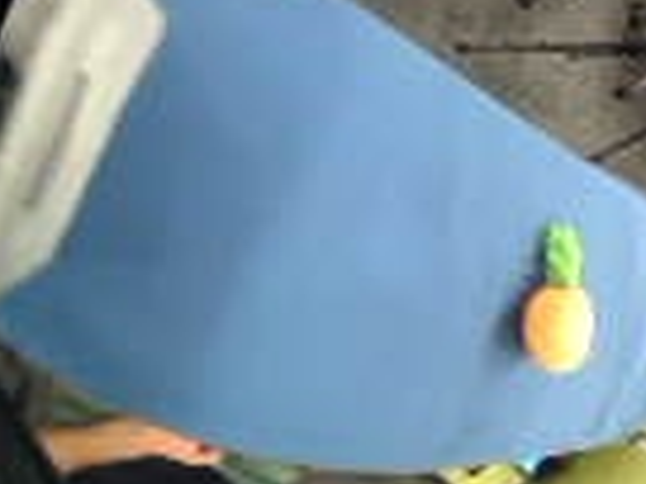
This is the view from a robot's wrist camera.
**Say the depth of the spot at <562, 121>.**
approx. 1.31 m

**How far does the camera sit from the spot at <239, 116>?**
approx. 0.30 m

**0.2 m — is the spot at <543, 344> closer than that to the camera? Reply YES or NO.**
NO

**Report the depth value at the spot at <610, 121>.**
approx. 1.39 m

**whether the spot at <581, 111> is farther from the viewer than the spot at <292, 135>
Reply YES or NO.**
YES

